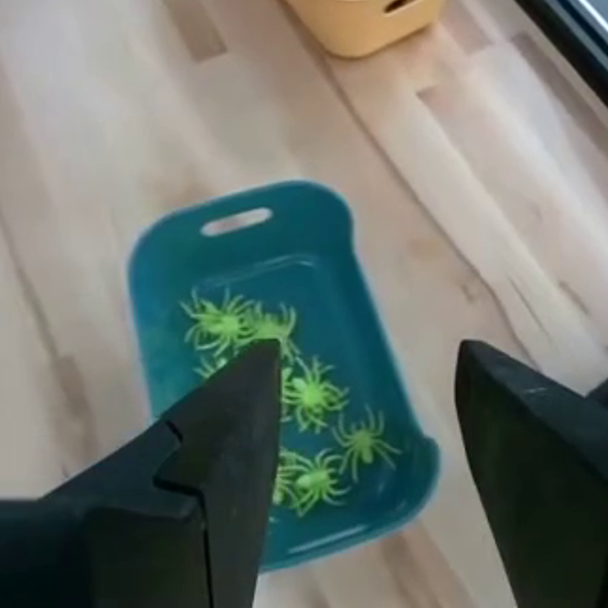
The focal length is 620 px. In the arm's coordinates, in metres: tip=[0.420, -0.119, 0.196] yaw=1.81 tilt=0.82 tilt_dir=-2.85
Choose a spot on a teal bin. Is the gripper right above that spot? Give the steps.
Teal bin: pixel (260, 247)
Going straight down, the gripper lands at: (373, 496)
Gap right in the image ≈ -0.053 m
Gap up in the image ≈ 0.119 m
Image right, in the arm's axes = (cos(yaw), sin(yaw)) = (cos(1.81), sin(1.81)) = (-0.237, 0.972)
Image up, in the arm's axes = (-sin(yaw), cos(yaw)) = (-0.972, -0.237)
Move = gap right × image right + gap up × image up = -0.053 × (-0.237, 0.972) + 0.119 × (-0.972, -0.237) = (-0.103, -0.080) m
Goal = tip + move = (0.420, -0.119) + (-0.103, -0.080) = (0.317, -0.199) m
Distance to move = √((-0.103)² + (-0.080)²) = 0.130 m
Lined up (within 0.02 m)? 0.130 ≥ 0.02, so no
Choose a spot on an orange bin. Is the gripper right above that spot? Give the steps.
Orange bin: pixel (356, 23)
Going straight down, the gripper lands at: (373, 496)
Gap right in the image ≈ 0.000 m
Gap up in the image ≈ 0.251 m
Image right, in the arm's axes = (cos(yaw), sin(yaw)) = (cos(1.81), sin(1.81)) = (-0.237, 0.972)
Image up, in the arm's axes = (-sin(yaw), cos(yaw)) = (-0.972, -0.237)
Move = gap right × image right + gap up × image up = 0.000 × (-0.237, 0.972) + 0.251 × (-0.972, -0.237) = (-0.244, -0.059) m
Goal = tip + move = (0.420, -0.119) + (-0.244, -0.059) = (0.176, -0.178) m
Distance to move = √((-0.244)² + (-0.059)²) = 0.251 m
Lined up (within 0.02 m)? 0.251 ≥ 0.02, so no
